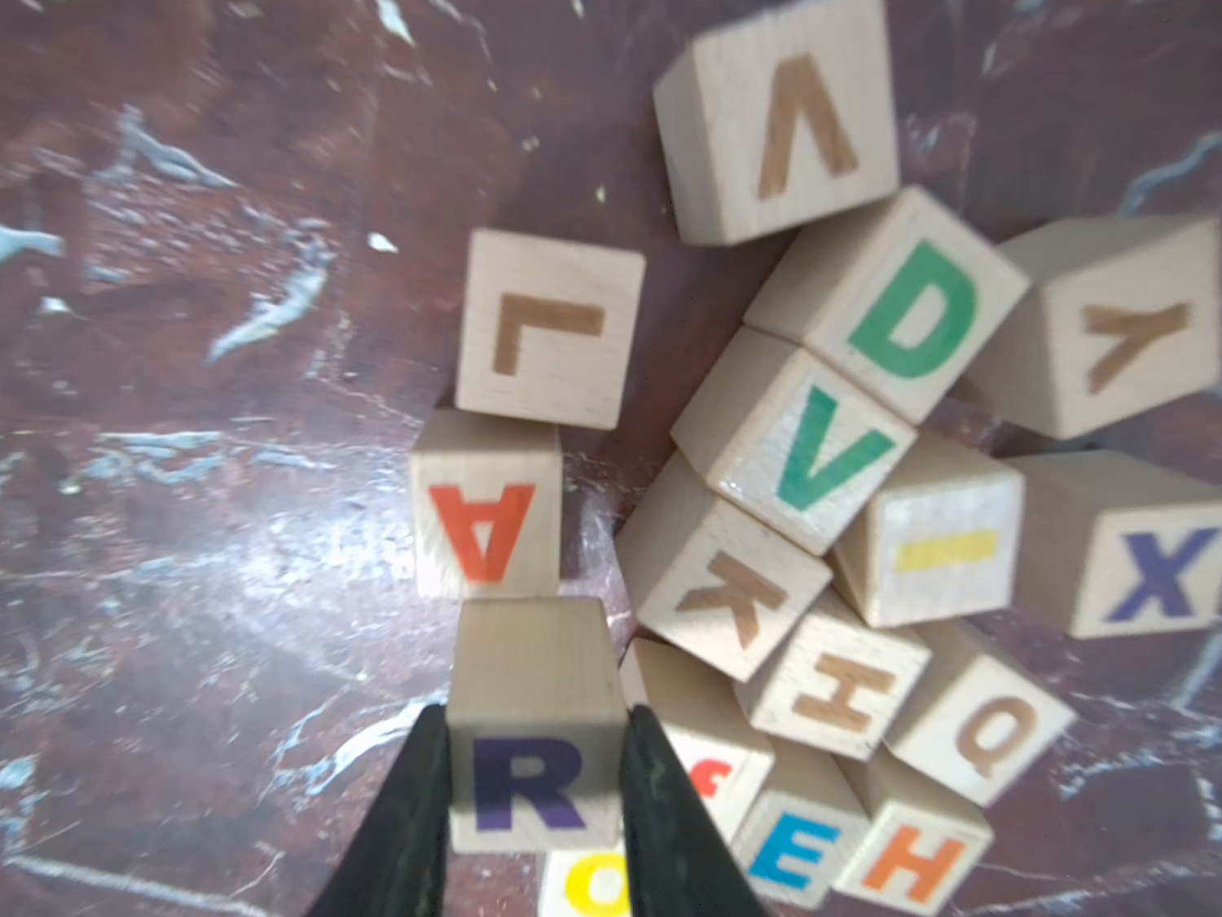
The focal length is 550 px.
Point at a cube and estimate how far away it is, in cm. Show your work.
Position in the image: (550, 293)
Endpoints: (463, 318), (631, 342)
Span in the image = √((631 − 463)² + (342 − 318)²) = 170 px
Physical span ≈ 3.0 cm
Depth = focal length × physical span ÷ span in the image = 550 × 3.0 ÷ 170 = 9.7 cm
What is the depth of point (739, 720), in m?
0.131
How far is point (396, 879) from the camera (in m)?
0.062
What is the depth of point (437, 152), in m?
0.117
